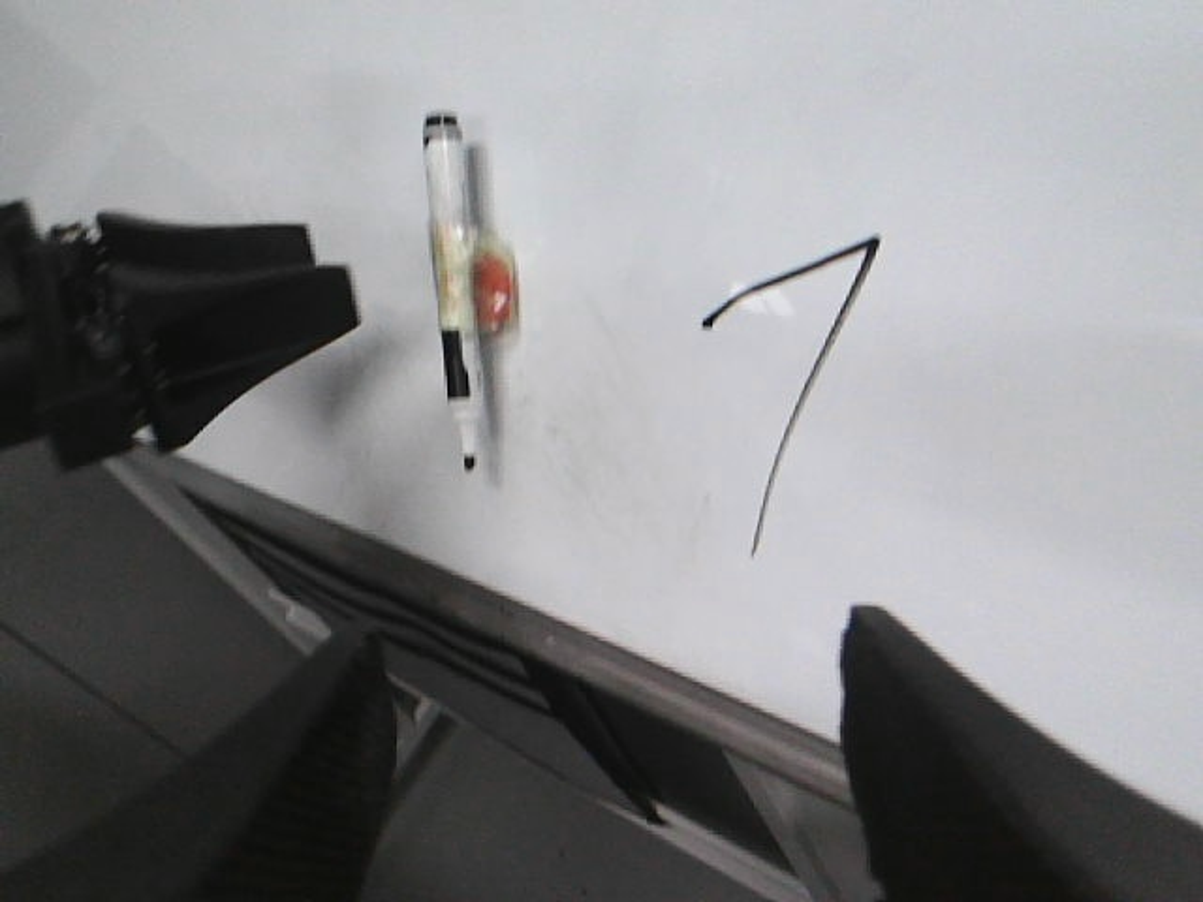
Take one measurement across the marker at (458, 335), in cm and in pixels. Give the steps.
Actual size ≈ 14.0 cm
Opposite edges: (442, 113), (468, 469)
Size in the image = sqrt((468 - 442)^2 + (469 - 113)^2) = 357 px
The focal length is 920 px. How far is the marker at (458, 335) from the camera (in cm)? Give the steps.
Depth = focal length * actual size / size in the image = 920 * 14.0 / 357 = 36.1 cm
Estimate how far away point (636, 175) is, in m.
0.330
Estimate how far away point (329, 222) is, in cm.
45.6
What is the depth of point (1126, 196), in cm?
23.2
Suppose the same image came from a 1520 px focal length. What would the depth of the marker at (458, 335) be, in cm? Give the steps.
Depth = focal length * actual size / size in the image = 1520 * 14.0 / 357 = 59.6 cm
